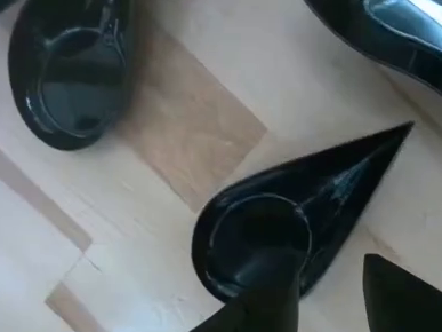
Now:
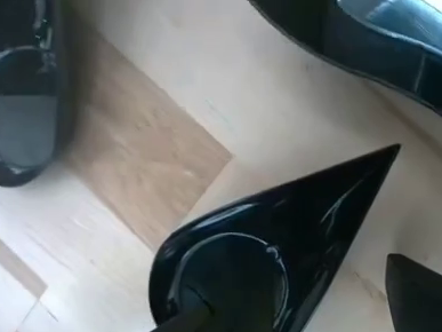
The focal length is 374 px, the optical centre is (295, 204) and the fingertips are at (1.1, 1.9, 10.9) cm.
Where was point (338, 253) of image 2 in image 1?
[352, 218]
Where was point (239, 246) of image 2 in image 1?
[273, 206]
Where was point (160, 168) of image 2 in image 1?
[203, 139]
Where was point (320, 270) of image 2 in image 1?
[337, 230]
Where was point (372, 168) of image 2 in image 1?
[385, 144]
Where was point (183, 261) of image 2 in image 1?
[223, 218]
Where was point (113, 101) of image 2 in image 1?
[164, 79]
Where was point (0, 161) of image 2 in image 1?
[58, 128]
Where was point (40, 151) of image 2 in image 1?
[96, 121]
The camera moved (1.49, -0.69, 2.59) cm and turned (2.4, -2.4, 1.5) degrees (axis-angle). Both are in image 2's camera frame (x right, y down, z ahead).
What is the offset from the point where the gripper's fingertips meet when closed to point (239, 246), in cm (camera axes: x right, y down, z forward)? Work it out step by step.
Match in image 1: (273, 206)
Lens distortion: small
Without the rotation = (273, 206) rotated by (-2.4, 2.4, -1.5) degrees = (289, 222)
Disparity in x = 289 − 239 = 50 px
Pixels from centre = 289 − 295 = -6 px
Depth = (focal length × move right − pixels from centre × move ahead) / disparity = (374 × 1.49 − (-6) × 2.59) / 50 = (557.26 − (-15.54)) / 50 = 572.8 / 50 = 11.5 cm
Right of the camera = (x − centre x) × depth / focal length = (239 − 295) × 11.5 / 374 = -1.7 cm
Down from the camera = (y − centre y) × depth / focal length = (246 − 204) × 11.5 / 374 = 1.3 cm
Offset = (right, down, depth) − fingertips = (-1.7, 1.3, 11.5) − (1.1, 1.9, 10.9) = (-2.8, -0.6, 0.6) cm
Between the fingers? maybe
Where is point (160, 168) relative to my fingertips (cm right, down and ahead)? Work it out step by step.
Match in image 1: (203, 139)
Lens distortion: small
Without the rotation = (203, 139) rotated by (-2.4, 2.4, -1.5) degrees = (219, 158)
Disparity in x = 219 − 160 = 59 px
Pixels from centre = 219 − 295 = -76 px
Depth = (focal length × move right − pixels from centre × move ahead) / disparity = (374 × 1.49 − (-76) × 2.59) / 59 = (557.26 − (-196.84)) / 59 = 754.1 / 59 = 12.8 cm
Right of the camera = (x − centre x) × depth / focal length = (160 − 295) × 12.8 / 374 = -4.6 cm
Down from the camera = (y − centre y) × depth / focal length = (168 − 204) × 12.8 / 374 = -1.2 cm
Offset = (right, down, depth) − fingertips = (-4.6, -1.2, 12.8) − (1.1, 1.9, 10.9) = (-5.7, -3.1, 1.9) cm
Between the fingers? no
